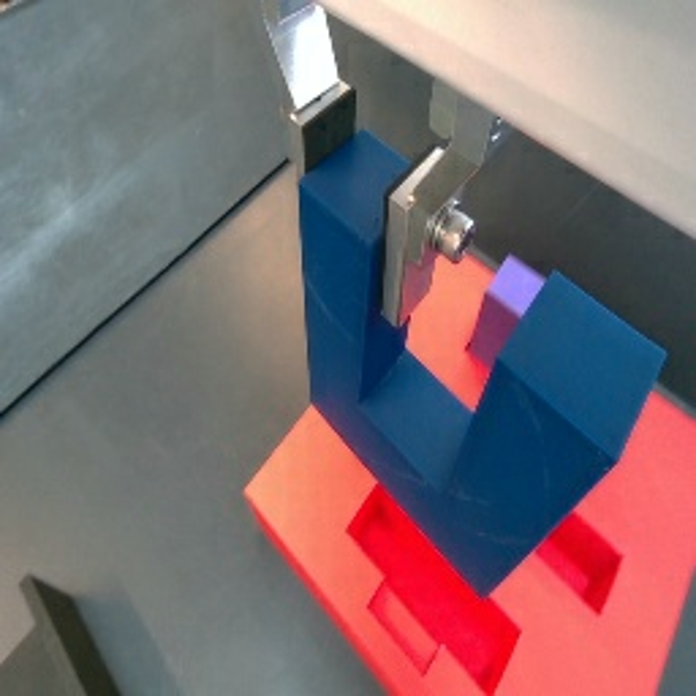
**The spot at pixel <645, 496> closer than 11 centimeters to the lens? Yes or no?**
no

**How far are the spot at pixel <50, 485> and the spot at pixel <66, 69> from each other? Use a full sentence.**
The real-world distance between the spot at pixel <50, 485> and the spot at pixel <66, 69> is approximately 28.1 centimeters.

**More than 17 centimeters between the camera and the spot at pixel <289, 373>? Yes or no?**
yes

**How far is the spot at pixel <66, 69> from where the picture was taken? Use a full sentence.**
The depth of the spot at pixel <66, 69> is 38.7 centimeters.

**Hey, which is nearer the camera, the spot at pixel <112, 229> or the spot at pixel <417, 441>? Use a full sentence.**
In this photo, of the spot at pixel <112, 229> and the spot at pixel <417, 441>, the one closer to the camera is the spot at pixel <417, 441>.

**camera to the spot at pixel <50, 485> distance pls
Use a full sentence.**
The spot at pixel <50, 485> has a depth from the camera of 33.7 centimeters.

